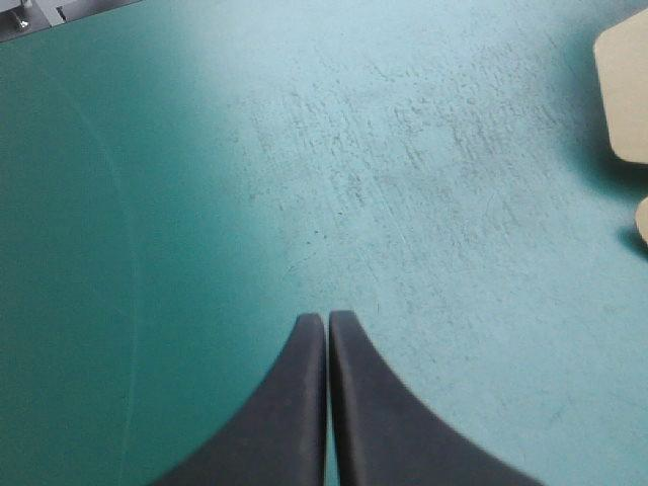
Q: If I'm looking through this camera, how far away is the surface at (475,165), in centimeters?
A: Maybe 49.9cm.
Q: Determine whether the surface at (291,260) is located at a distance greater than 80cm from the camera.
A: Nope.
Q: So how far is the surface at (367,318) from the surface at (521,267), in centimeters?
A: roughly 14.3cm
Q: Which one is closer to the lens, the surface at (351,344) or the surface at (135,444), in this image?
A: It's the surface at (351,344).
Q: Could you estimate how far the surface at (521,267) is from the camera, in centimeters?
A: About 44.1cm from the camera.
